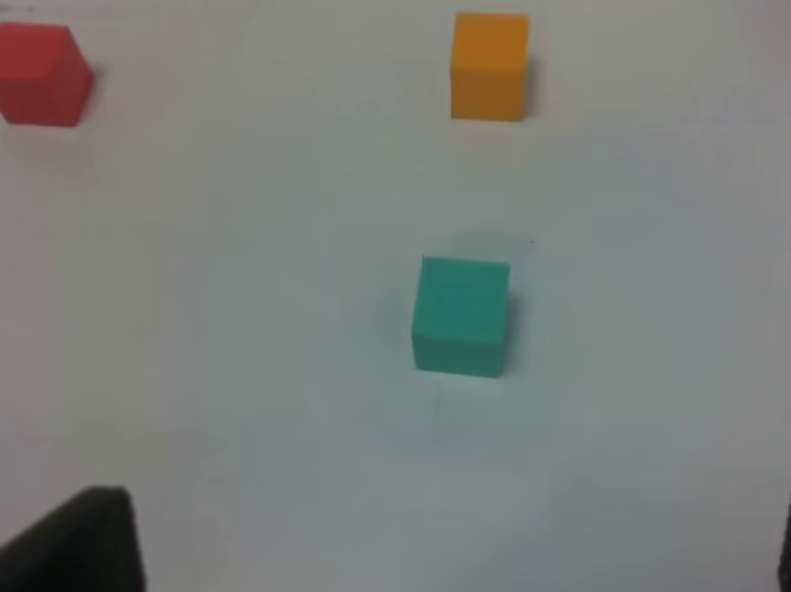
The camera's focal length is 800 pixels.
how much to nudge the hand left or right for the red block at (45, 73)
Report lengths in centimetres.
Roughly 20.2 centimetres to the left for the red block at (45, 73).
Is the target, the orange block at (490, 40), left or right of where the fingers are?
Going by the photo, right.
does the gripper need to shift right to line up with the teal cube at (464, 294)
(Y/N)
Y.
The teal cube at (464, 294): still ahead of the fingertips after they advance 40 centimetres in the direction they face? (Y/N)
N.
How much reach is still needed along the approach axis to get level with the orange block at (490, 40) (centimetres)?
That'd be 34.5 centimetres.
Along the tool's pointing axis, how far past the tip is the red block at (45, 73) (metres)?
Roughly 0.347 metres ahead of the tips.
